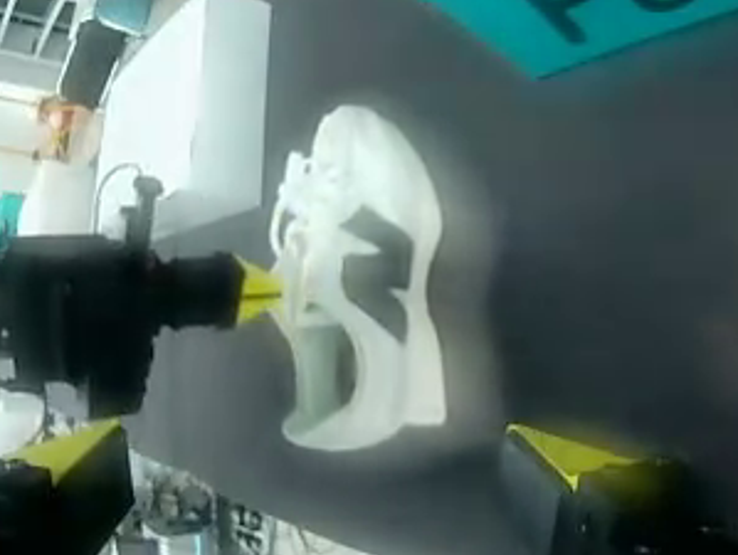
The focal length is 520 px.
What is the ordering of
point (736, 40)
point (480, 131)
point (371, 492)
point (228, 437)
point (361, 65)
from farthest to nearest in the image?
point (228, 437), point (361, 65), point (371, 492), point (480, 131), point (736, 40)

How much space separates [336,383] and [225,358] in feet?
0.95

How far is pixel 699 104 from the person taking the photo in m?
0.28

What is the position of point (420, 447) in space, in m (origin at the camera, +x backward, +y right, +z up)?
(-0.418, 0.045, -0.142)

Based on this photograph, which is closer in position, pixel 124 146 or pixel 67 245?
pixel 67 245

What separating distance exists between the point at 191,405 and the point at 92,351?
478 mm

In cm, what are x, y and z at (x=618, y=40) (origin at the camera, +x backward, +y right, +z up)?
(-30.3, 17.5, 15.8)

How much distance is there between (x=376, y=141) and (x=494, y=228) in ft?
0.40

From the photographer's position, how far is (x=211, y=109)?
557 millimetres

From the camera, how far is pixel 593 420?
12.58 inches

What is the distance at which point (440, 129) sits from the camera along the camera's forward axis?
42.6cm

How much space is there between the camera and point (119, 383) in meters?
0.26

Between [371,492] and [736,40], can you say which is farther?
[371,492]

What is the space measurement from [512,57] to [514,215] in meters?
0.12

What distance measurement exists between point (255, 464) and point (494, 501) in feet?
1.04

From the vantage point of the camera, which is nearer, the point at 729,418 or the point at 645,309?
the point at 729,418

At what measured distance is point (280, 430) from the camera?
1.806 feet

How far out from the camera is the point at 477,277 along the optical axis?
39.4cm

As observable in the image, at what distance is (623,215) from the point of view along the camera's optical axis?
1.036 feet

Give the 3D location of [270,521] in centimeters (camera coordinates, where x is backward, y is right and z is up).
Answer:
(-174.7, -34.5, -90.5)

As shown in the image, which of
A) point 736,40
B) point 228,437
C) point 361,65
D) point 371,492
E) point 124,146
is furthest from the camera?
point 124,146

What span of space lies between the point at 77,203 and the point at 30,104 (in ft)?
13.14

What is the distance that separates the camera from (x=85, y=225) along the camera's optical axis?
1109mm
